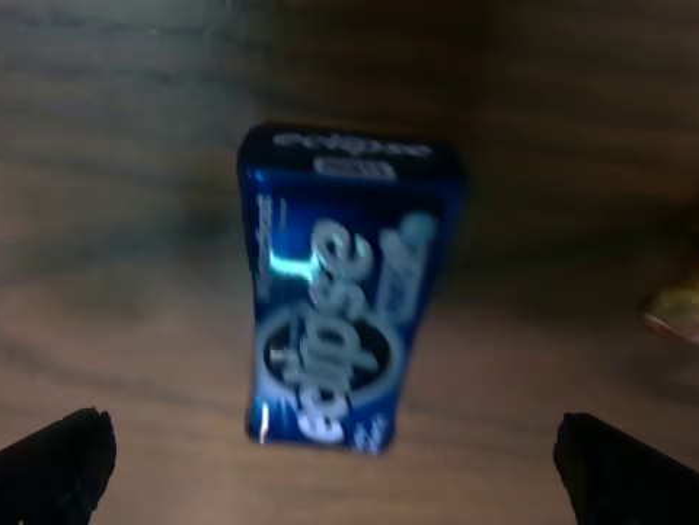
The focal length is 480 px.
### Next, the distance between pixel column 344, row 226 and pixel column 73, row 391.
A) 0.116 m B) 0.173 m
A) 0.116 m

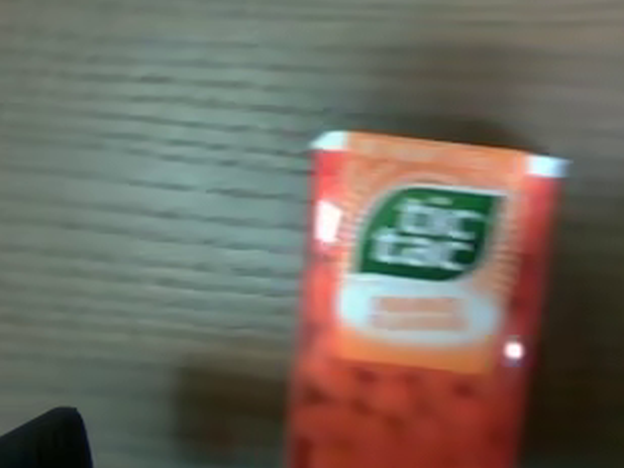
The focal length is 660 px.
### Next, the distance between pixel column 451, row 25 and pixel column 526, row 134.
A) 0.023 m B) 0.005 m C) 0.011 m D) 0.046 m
A) 0.023 m

